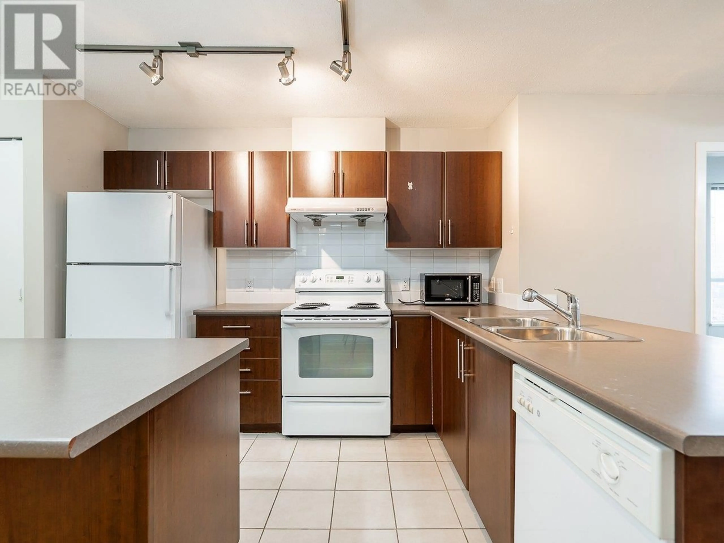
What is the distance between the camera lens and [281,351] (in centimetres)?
283

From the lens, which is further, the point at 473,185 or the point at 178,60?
the point at 473,185

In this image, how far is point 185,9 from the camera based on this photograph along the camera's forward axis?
187cm

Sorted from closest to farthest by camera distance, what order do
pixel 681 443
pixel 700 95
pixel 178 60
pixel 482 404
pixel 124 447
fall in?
pixel 681 443 < pixel 124 447 < pixel 482 404 < pixel 178 60 < pixel 700 95

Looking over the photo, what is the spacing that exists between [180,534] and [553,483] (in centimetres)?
100

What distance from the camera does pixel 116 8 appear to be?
1.85 meters

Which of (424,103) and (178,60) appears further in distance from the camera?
(424,103)

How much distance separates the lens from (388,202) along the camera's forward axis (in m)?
3.10

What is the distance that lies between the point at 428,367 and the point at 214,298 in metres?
1.91

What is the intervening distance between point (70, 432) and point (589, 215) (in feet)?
9.94

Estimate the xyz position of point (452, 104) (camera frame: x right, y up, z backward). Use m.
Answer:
(0.69, 1.26, -2.91)

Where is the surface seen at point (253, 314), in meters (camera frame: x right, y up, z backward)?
(-0.80, -0.31, -2.84)

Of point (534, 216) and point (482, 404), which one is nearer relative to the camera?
point (482, 404)

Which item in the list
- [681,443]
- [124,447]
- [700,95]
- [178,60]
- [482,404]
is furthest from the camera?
[700,95]

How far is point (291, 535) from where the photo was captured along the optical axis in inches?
68.3

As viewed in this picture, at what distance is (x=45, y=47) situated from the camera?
2170 millimetres

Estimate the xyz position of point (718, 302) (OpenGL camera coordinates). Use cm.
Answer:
(362, -32, -391)

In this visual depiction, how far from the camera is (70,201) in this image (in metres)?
2.61

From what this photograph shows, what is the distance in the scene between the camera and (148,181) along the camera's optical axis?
124 inches

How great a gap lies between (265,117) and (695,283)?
3.45 metres

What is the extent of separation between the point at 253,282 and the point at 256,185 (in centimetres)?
86

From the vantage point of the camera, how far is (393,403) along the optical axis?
281cm

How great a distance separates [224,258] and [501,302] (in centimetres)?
239
